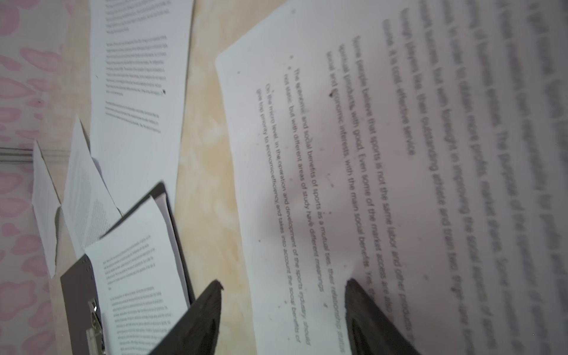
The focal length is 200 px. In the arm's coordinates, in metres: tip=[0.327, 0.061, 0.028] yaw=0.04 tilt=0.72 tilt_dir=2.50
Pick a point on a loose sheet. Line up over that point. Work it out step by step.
Loose sheet: pixel (383, 101)
Going straight down, the gripper lands at: (300, 273)
Offset right in the picture ≈ 0.039 m
Offset up in the picture ≈ 0.082 m
Picture right, in the arm's axes = (cos(yaw), sin(yaw)) = (cos(0.04), sin(0.04)) = (0.999, 0.040)
Picture up, in the arm's axes = (-sin(yaw), cos(yaw)) = (-0.040, 0.999)
Move = offset right * picture right + offset up * picture up = 0.039 * (0.999, 0.040) + 0.082 * (-0.040, 0.999) = (0.036, 0.083) m
Goal = tip + move = (0.327, 0.061) + (0.036, 0.083) = (0.363, 0.144) m
Length of the move = sqrt(0.036^2 + 0.083^2) = 0.090 m
Already lined up (within 0.02 m)? 0.090 >= 0.02, so no
